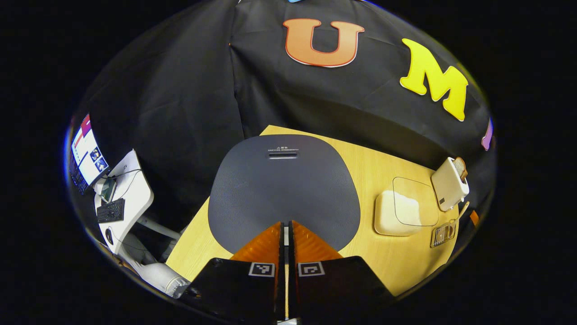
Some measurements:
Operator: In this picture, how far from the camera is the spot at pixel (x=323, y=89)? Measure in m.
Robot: 0.452 m.
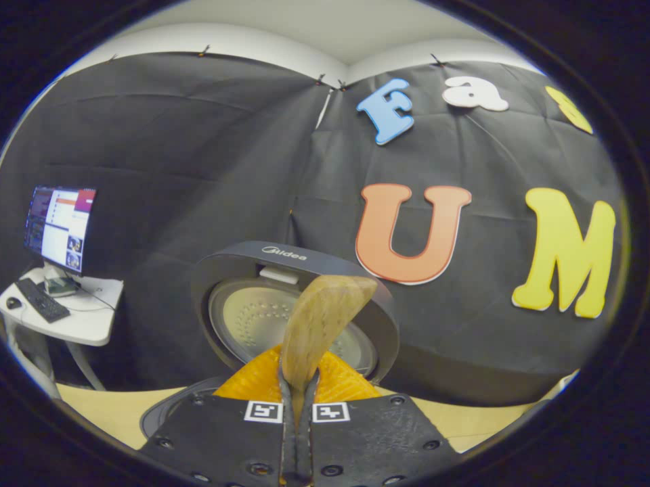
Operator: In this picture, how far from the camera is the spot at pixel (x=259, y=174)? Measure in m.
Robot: 0.865 m.
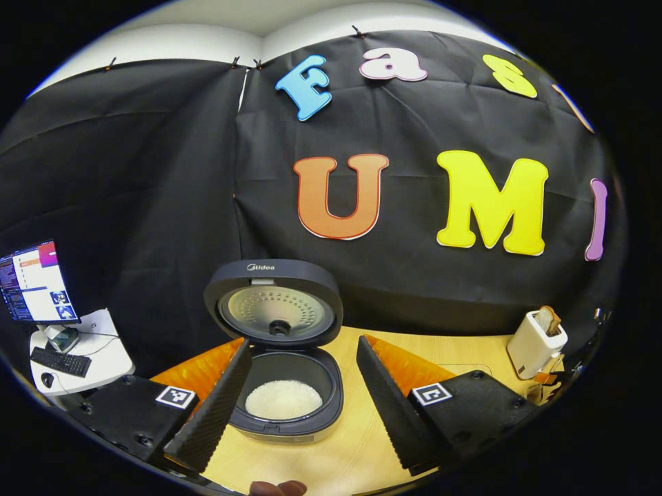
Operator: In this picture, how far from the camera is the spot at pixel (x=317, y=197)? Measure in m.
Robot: 0.698 m.
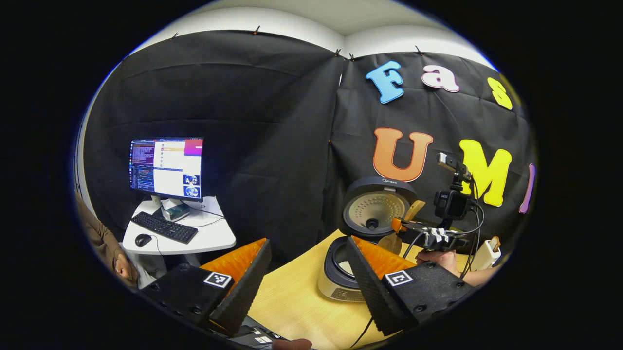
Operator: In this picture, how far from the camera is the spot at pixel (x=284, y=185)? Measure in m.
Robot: 0.873 m.
